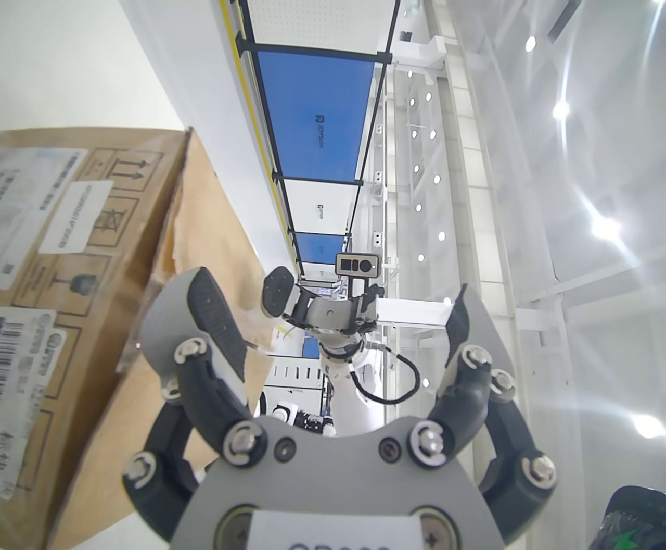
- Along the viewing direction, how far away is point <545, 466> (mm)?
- About 63mm from the camera.
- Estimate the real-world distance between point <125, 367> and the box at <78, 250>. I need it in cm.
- Looks like 6.8cm.
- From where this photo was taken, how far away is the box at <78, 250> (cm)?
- It's roughly 12.6cm from the lens.
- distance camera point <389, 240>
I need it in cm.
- That's 797.9cm.
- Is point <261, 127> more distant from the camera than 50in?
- yep
